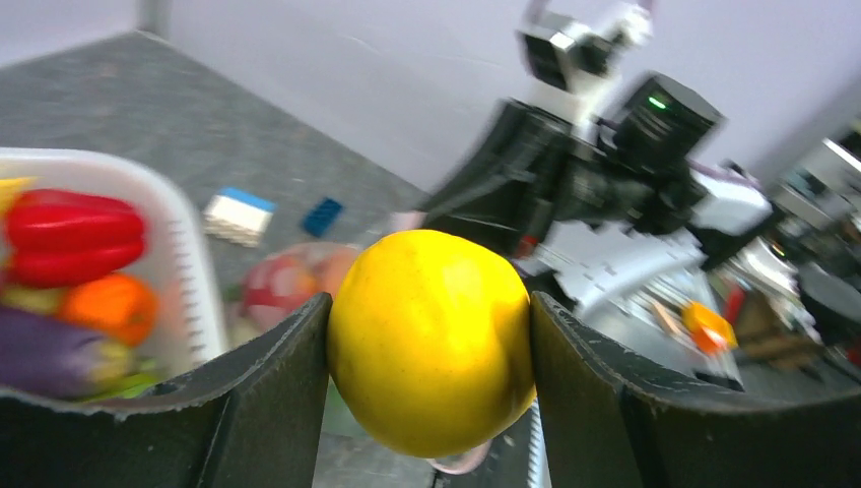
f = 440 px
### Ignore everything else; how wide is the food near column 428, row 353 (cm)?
About 5.8 centimetres across.

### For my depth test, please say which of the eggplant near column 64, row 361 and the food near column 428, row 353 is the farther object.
The eggplant is further away.

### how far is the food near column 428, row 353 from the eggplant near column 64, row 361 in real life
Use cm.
Just about 29.9 centimetres.

